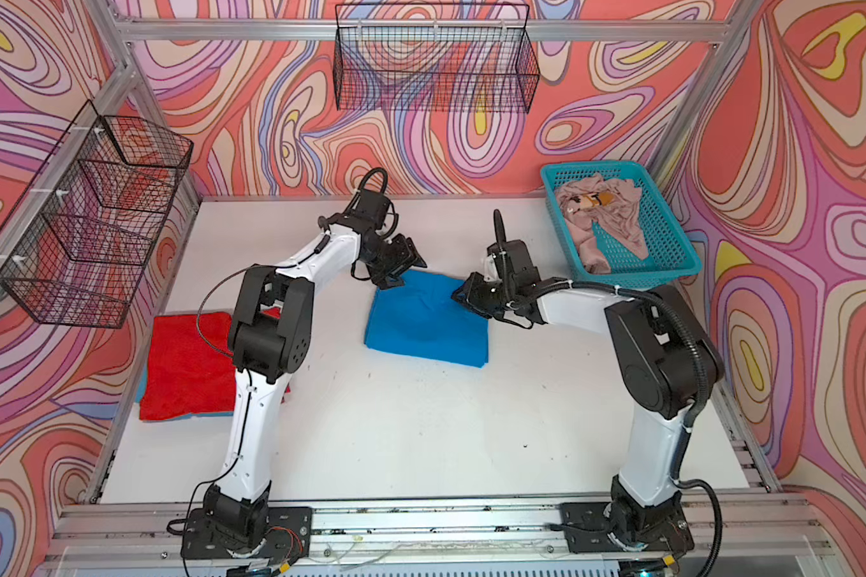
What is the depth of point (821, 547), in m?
0.750
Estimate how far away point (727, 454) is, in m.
0.837
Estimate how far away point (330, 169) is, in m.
1.219
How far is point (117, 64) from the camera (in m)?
0.944
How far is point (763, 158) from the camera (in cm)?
85.6
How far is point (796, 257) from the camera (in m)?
0.786
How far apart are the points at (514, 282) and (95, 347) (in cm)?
77.7
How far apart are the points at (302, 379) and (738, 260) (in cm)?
89.0
